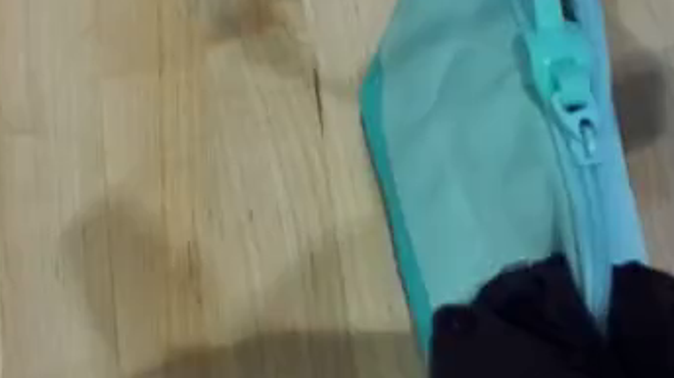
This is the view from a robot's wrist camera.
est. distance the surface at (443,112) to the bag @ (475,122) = 1.1 centimeters
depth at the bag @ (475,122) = 20.2 centimeters
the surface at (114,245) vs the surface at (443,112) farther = the surface at (114,245)
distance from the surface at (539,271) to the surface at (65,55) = 24.0 centimeters
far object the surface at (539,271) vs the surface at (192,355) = the surface at (192,355)
